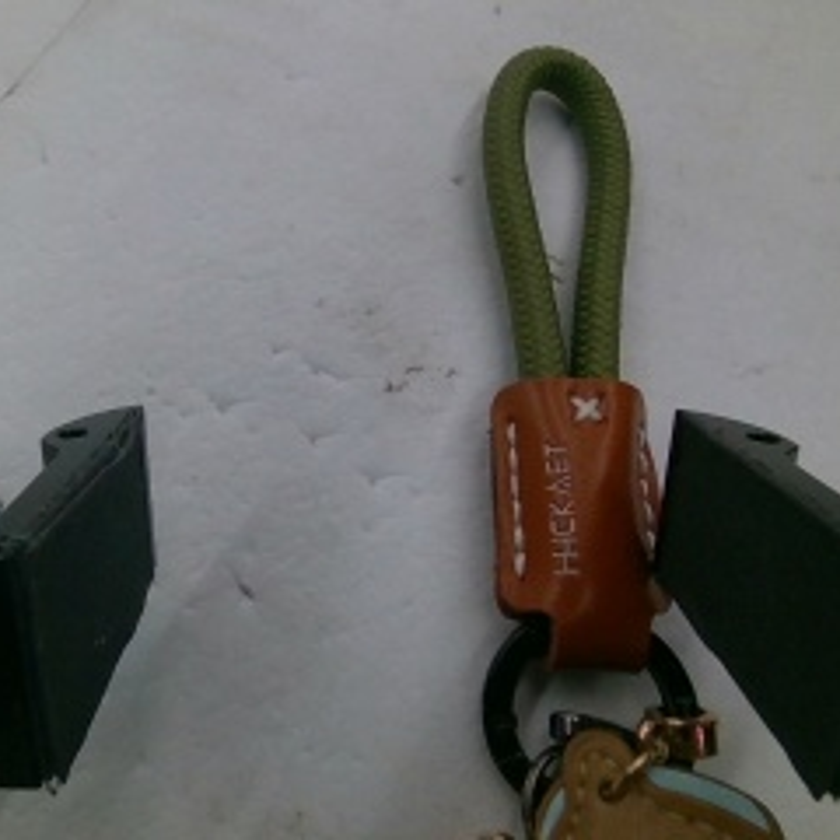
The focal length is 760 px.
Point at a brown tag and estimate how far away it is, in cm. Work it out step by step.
Pixel: (572, 456)
Edges: (574, 379), (574, 666)
Size in the image = 666 - 379 = 287 px
True size ~ 3.9 cm
Distance from the camera = focal length * true size / size in the image = 760 * 3.9 / 287 = 10.3 cm
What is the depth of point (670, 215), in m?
0.134
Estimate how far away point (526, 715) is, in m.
0.104
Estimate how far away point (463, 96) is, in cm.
14.2
